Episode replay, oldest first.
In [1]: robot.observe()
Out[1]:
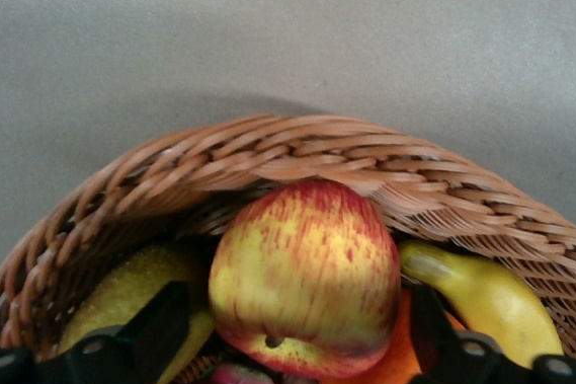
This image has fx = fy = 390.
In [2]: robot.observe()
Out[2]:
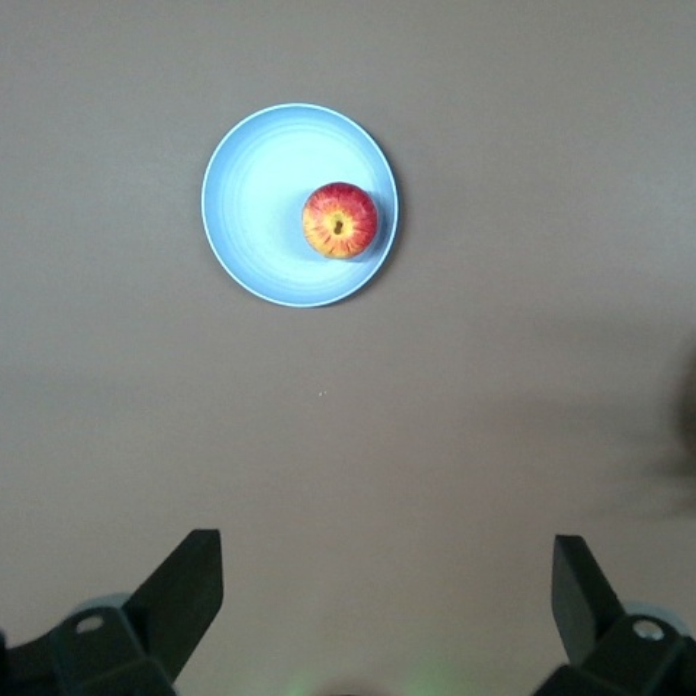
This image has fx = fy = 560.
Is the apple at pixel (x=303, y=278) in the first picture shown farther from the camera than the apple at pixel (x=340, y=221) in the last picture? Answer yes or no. no
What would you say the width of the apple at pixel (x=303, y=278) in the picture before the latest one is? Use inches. 2.5 inches
